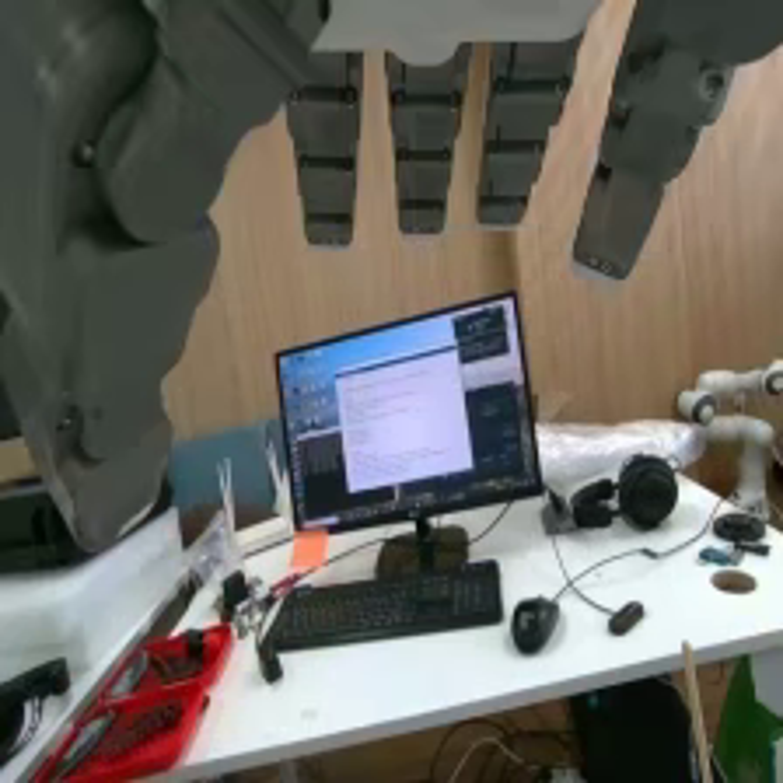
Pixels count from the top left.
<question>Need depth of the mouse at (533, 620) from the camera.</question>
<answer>72.9 centimeters from the camera.</answer>
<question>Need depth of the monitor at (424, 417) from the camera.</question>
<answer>102.2 centimeters from the camera.</answer>
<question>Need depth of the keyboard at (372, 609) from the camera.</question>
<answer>89.1 centimeters from the camera.</answer>
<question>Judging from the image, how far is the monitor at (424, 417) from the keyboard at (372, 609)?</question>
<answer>Close to 31.3 centimeters.</answer>
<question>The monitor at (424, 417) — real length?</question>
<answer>close to 52.7 centimeters</answer>
